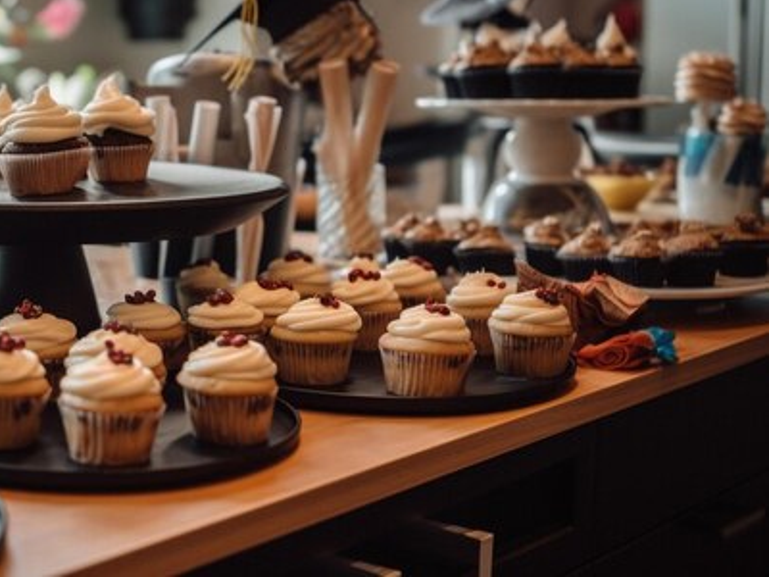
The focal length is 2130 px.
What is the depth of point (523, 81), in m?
1.97
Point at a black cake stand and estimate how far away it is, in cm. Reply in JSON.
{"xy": [37, 222], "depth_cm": 141.1}
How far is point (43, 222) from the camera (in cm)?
141.3
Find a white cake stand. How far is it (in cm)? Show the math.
Location: (541, 158)
Endpoints: (423, 97), (610, 224)
Size in the image = √((610 - 423)² + (224 - 97)²) = 226 px
Physical size ≈ 21.3 cm
Depth = focal length · physical size / size in the image = 2130 · 21.3 / 226 = 200.7 cm
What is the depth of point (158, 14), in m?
4.02
